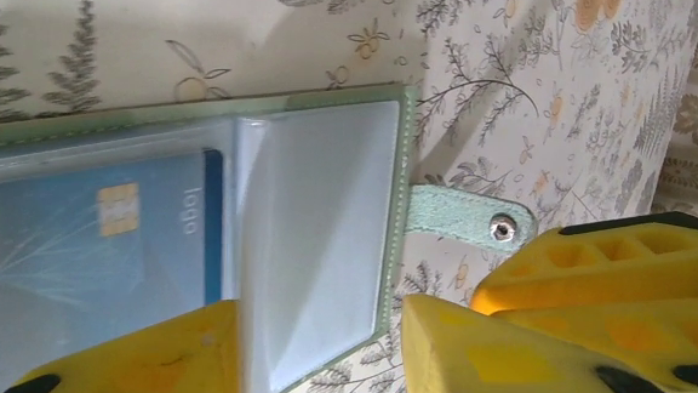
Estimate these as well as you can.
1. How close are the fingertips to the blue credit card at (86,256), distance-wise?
5.2 centimeters.
